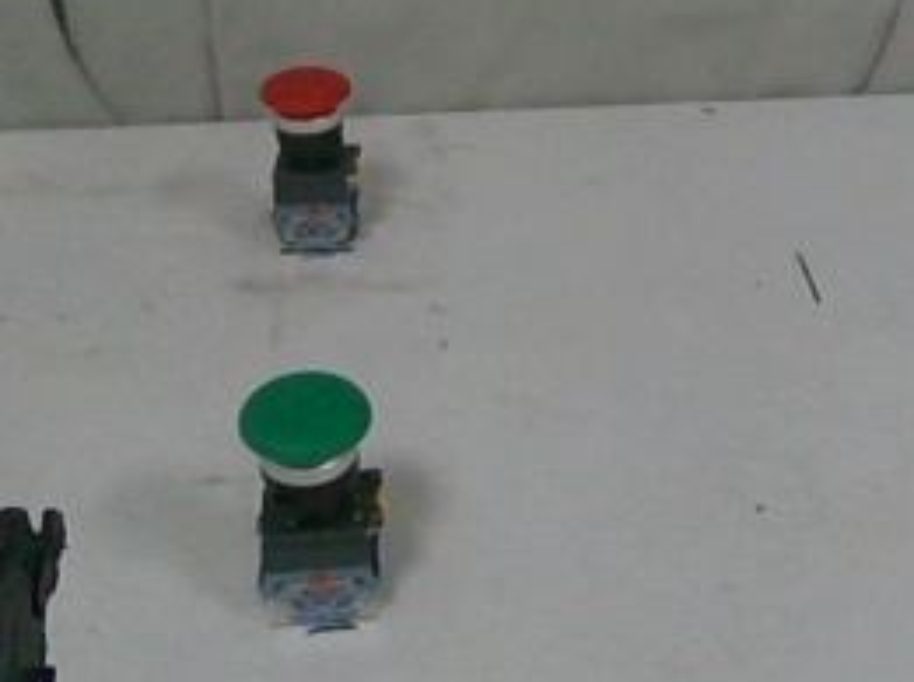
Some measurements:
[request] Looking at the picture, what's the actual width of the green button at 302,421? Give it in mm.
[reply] 37 mm.
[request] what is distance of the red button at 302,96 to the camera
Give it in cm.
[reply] 57.7 cm.
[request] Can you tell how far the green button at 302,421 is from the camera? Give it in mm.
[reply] 394 mm.
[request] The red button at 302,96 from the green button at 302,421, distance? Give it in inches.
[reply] 8.4 in.
